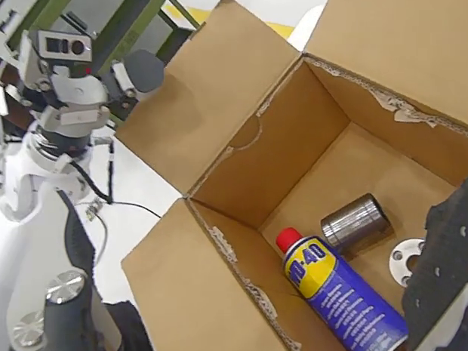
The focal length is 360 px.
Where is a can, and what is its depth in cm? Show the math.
Pixel: (345, 307)
Opposite edges: (321, 318), (363, 279)
Span in the image = √((363 − 321)² + (318 − 279)²) = 57 px
Real span ≈ 6.3 cm
Depth = focal length × real span ÷ span in the image = 360 × 6.3 ÷ 57 = 39.8 cm
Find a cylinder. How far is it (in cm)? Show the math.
Pixel: (356, 229)
Opposite edges: (328, 243), (383, 210)
Span in the image = √((383 − 328)² + (243 − 210)²) = 64 px
Real span ≈ 7.8 cm
Depth = focal length × real span ÷ span in the image = 360 × 7.8 ÷ 64 = 43.9 cm
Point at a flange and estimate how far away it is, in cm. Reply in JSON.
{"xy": [405, 254], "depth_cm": 40.3}
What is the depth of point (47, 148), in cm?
40.3
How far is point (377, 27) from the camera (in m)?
0.353
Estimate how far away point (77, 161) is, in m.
0.436
